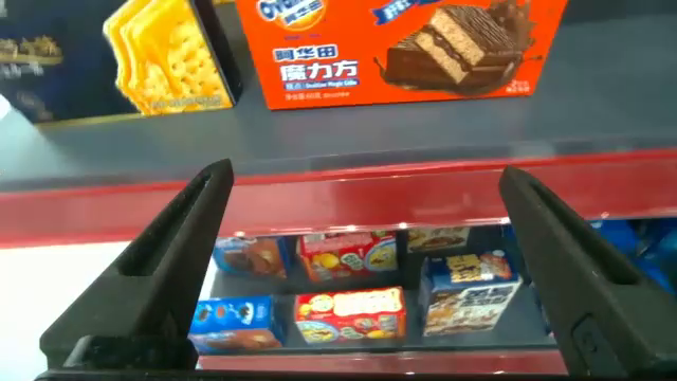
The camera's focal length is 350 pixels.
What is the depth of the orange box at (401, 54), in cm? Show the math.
Actual size ≈ 18.3 cm
Endpoints: (252, 54), (546, 54)
Size in pixels = 546 − 252 = 294 px
Depth = focal length × actual size ÷ size in pixels = 350 × 18.3 ÷ 294 = 21.8 cm
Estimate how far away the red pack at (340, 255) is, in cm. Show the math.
Actual size ≈ 14.7 cm
Endpoints: (302, 258), (395, 251)
Size in pixels = √((395 − 302)² + (258 − 251)²) = 93 px
Depth = focal length × actual size ÷ size in pixels = 350 × 14.7 ÷ 93 = 55.3 cm
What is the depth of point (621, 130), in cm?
21.0
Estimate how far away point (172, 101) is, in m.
0.243
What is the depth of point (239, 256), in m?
0.569
